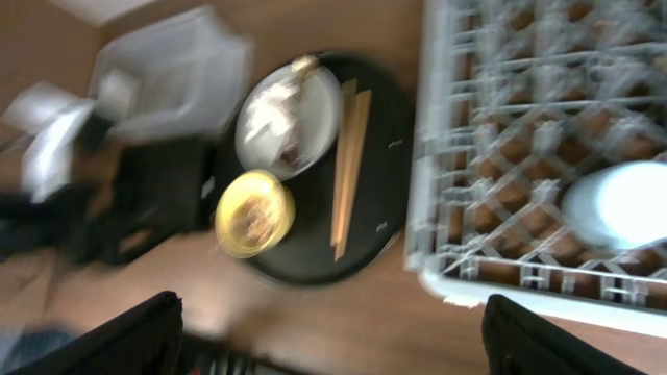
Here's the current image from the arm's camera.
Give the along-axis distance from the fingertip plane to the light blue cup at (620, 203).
15.2cm
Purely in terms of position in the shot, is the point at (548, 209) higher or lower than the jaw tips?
Higher
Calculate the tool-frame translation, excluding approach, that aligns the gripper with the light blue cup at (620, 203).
Right 21.6cm; down 4.4cm
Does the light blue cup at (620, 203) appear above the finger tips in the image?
Yes
